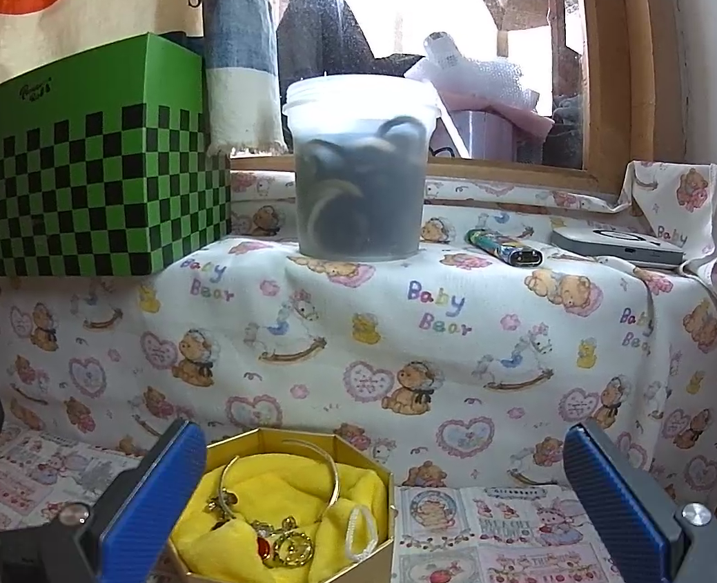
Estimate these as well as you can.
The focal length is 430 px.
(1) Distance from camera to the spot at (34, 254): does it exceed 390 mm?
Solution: No
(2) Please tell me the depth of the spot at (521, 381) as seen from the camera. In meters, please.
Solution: Roughly 0.227 m from the viewpoint.
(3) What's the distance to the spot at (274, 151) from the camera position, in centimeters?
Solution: Maybe 27.8 cm.
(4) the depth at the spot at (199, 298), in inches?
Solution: Roughly 9.1 in.
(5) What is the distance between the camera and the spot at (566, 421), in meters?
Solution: About 0.234 m from the camera.
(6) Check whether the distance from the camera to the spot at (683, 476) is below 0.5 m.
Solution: Yes
